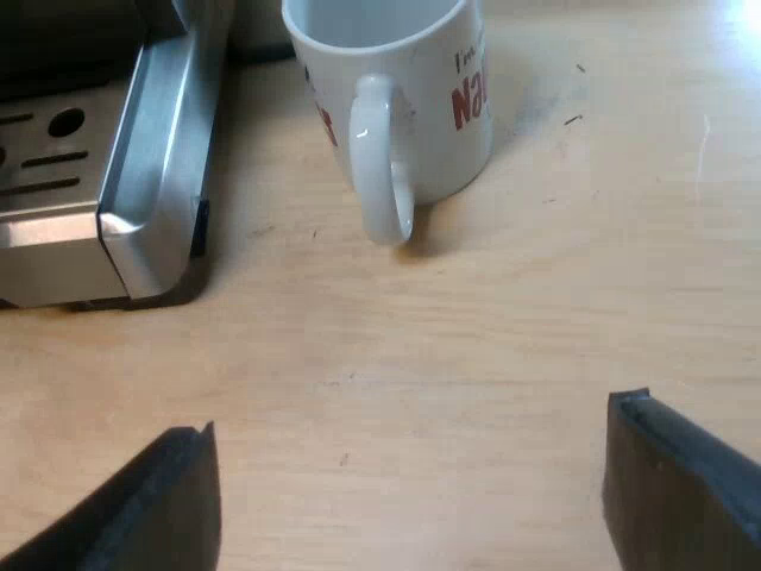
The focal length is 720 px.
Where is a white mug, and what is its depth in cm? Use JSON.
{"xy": [395, 68], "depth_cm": 27.4}
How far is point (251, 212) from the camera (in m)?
0.364
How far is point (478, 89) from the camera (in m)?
0.309
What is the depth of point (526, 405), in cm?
28.2
